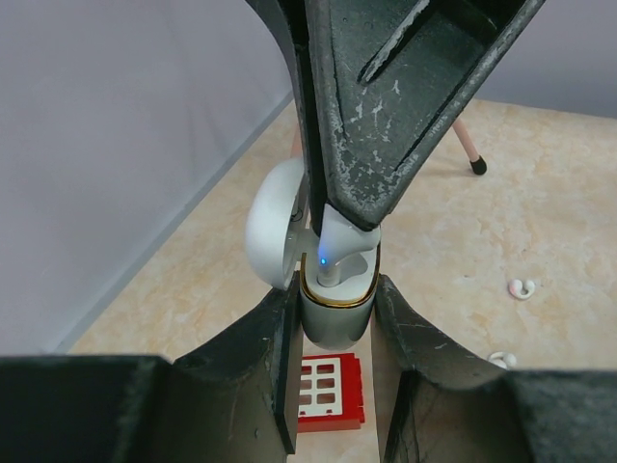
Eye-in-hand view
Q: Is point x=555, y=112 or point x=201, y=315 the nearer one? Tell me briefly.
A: Between point x=201, y=315 and point x=555, y=112, the nearer to the camera turns out to be point x=201, y=315.
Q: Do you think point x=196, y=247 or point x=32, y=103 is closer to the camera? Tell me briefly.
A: Point x=196, y=247 and point x=32, y=103 differ in depth, and the closer of them is point x=32, y=103.
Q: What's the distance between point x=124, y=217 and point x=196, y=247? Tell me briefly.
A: The real-world distance between point x=124, y=217 and point x=196, y=247 is approximately 10.4 cm.
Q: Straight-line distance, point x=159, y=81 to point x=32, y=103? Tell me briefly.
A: Taking depth into account, point x=159, y=81 and point x=32, y=103 are 17.2 cm apart.
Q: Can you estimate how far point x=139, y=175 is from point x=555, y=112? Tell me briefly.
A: A straight line from point x=555, y=112 to point x=139, y=175 would be 65.6 cm long.
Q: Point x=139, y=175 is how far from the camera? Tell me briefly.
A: The distance from the camera to point x=139, y=175 is 58.9 cm.
